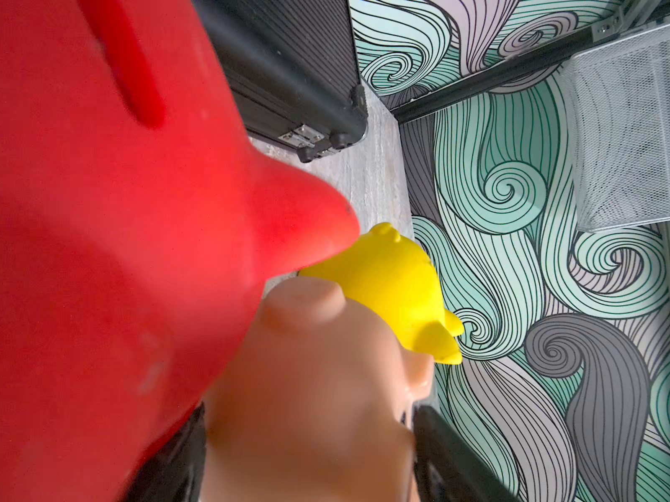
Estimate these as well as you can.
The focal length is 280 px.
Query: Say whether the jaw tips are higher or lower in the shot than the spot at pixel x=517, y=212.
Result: In the shot, the jaw tips appear lower than the spot at pixel x=517, y=212.
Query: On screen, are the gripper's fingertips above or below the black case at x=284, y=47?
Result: The gripper's fingertips appear below the black case at x=284, y=47 in the picture.
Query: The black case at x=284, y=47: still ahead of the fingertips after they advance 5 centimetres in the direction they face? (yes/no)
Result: Yes
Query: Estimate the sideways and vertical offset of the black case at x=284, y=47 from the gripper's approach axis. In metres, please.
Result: Go 0.011 metres to the left and 0.113 metres up.
